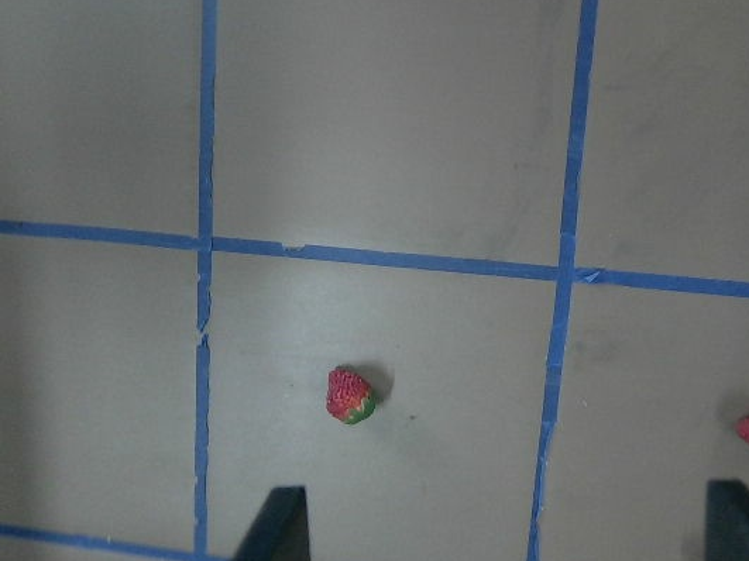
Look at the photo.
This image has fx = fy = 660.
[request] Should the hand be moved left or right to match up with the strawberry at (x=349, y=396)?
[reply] left
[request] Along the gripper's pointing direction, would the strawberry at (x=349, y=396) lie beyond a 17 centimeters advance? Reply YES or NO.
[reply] YES
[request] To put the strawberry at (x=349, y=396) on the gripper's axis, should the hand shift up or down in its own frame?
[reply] down
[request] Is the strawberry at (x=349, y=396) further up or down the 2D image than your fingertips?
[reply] up
